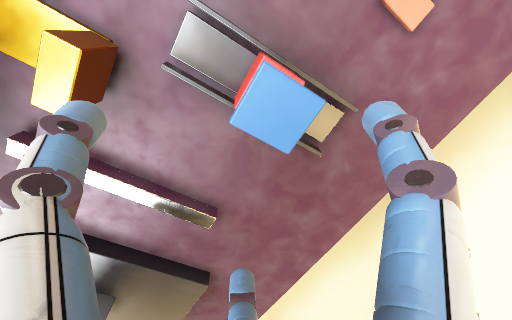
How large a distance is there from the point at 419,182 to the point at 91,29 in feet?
1.061

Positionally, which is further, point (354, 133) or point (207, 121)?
point (354, 133)

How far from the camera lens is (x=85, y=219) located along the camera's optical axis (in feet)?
1.237

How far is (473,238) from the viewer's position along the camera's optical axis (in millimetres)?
445

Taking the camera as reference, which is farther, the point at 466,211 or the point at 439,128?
the point at 466,211

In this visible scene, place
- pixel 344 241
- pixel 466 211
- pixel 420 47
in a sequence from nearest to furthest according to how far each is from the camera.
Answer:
pixel 420 47 < pixel 466 211 < pixel 344 241

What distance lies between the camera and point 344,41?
10.88 inches

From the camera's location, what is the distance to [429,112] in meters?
0.328

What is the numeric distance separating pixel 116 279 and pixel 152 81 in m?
0.352

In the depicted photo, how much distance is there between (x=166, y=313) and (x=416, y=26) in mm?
624

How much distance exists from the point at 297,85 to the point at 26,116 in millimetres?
343

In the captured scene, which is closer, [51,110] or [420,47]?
[51,110]

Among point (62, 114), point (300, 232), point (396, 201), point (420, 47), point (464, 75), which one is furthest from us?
point (300, 232)

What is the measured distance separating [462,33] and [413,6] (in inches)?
3.21

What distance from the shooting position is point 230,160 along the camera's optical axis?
1.125ft

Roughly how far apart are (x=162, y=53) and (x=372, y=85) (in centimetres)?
26.6

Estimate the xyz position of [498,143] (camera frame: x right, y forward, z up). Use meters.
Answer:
(0.500, 0.476, 0.034)

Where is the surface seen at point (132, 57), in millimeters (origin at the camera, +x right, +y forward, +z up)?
(-144, 269, 119)

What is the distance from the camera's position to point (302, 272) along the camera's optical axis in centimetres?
48.1

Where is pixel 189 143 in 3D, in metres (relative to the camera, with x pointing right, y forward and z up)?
(-0.094, 0.326, 0.023)

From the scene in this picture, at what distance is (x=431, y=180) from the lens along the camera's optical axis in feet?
0.217

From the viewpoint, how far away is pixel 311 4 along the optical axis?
0.256 metres

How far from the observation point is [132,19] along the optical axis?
25.2 cm
